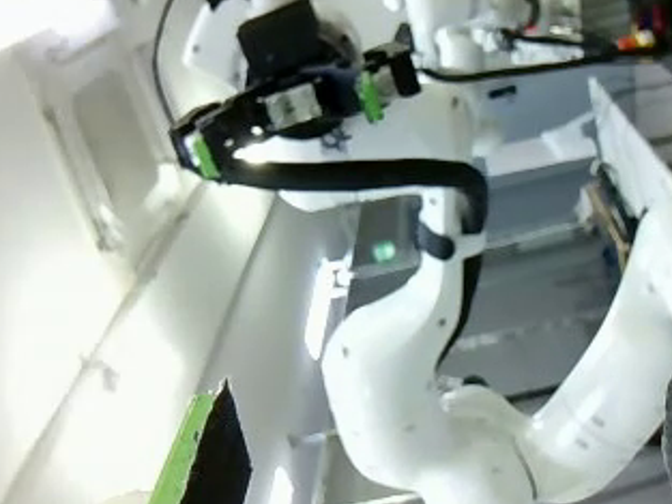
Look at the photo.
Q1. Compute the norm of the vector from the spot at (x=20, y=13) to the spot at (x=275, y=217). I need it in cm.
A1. 224.8 centimetres

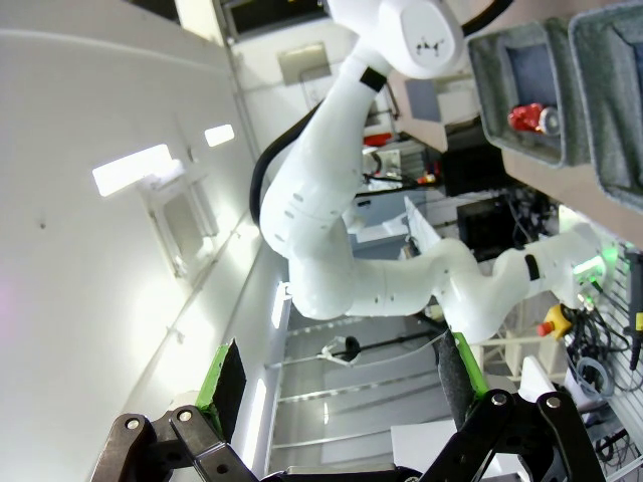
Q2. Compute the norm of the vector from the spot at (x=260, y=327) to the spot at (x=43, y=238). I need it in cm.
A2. 273.8 centimetres

